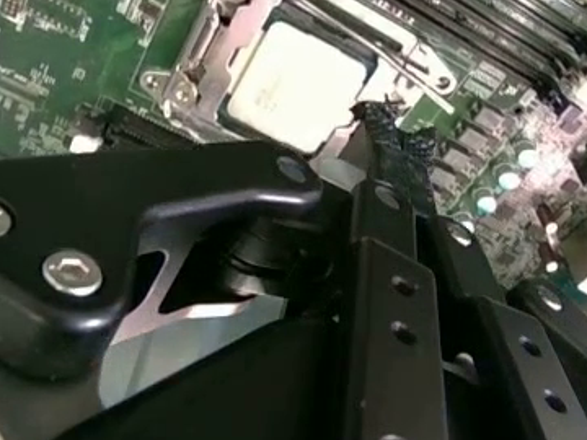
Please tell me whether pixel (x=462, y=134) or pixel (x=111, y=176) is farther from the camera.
pixel (x=462, y=134)
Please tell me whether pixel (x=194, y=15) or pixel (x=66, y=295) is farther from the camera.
pixel (x=194, y=15)
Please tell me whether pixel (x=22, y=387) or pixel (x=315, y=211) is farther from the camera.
pixel (x=315, y=211)
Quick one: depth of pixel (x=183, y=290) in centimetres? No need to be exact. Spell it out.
eleven centimetres
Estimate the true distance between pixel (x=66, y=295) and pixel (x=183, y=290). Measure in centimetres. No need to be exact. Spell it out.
four centimetres
